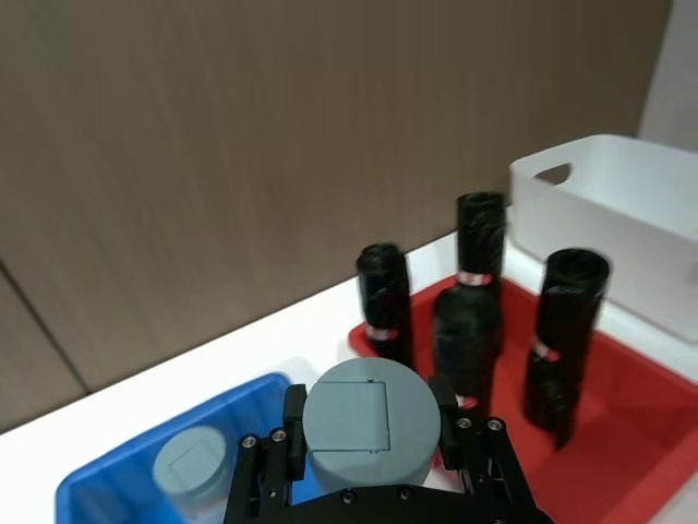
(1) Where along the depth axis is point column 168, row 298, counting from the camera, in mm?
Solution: 471
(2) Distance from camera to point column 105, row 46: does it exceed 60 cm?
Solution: no
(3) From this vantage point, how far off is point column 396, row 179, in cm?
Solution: 57.0
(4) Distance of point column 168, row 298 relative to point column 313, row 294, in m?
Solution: 0.185
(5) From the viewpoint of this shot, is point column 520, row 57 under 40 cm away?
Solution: no
